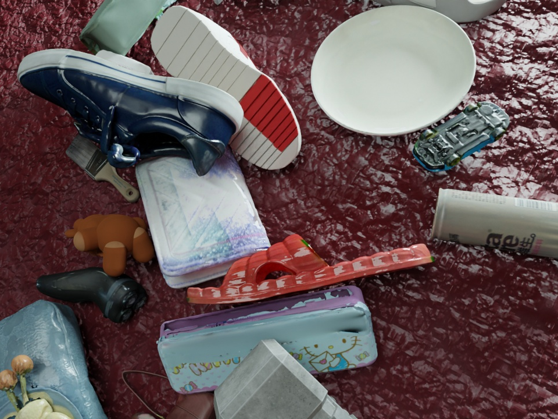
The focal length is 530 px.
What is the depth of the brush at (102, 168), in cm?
73.2
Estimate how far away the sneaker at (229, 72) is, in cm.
67.2
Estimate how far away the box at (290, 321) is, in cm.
53.9
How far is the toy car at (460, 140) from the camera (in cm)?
58.3
